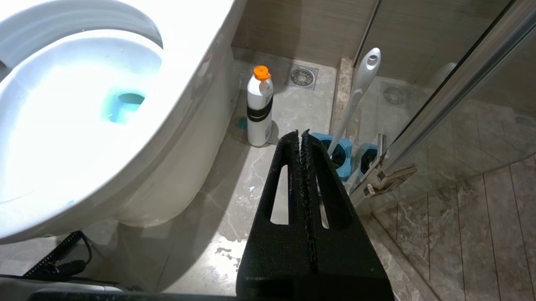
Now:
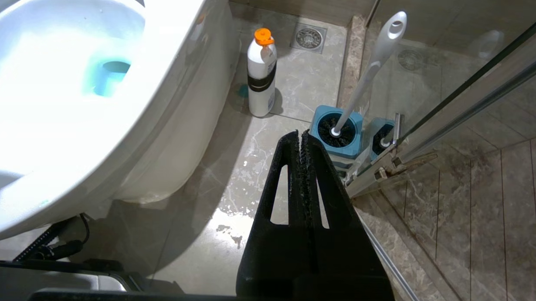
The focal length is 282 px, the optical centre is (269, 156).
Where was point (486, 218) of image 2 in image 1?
[475, 240]
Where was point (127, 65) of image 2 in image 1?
[141, 97]
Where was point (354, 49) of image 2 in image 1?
[343, 86]
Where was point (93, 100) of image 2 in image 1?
[108, 125]
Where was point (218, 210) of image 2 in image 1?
[218, 233]
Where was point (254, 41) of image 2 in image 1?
[253, 76]
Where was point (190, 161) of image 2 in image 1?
[192, 186]
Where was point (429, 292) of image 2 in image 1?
out of view
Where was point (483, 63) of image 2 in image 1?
[439, 84]
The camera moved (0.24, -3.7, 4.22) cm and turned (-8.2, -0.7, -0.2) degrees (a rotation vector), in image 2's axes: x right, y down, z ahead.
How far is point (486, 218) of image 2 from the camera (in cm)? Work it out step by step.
Match in image 1: (475, 240)
Lens distortion: small
Without the rotation = (475, 240) rotated by (8.2, 0.7, 0.2) degrees = (473, 199)
Shift in y = 199 - 218 = -19 px
Pixels from centre = 199 - 156 = 43 px
Depth = (focal length * move down - pixels from centre * move ahead) / shift = (282 * (-3.7) - 43 * 4.22) / (-19) = (-1043.4 - 181.46) / (-19) = -1224.86 / (-19) = 64.5 cm
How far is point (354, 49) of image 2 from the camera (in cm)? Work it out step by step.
Match in image 1: (343, 86)
Lens distortion: small
Without the rotation = (343, 86) rotated by (8.2, 0.7, 0.2) degrees = (351, 41)
Shift in y = 41 - 49 = -8 px, too small to triangulate
Estimated depth ≈ 76.8 cm
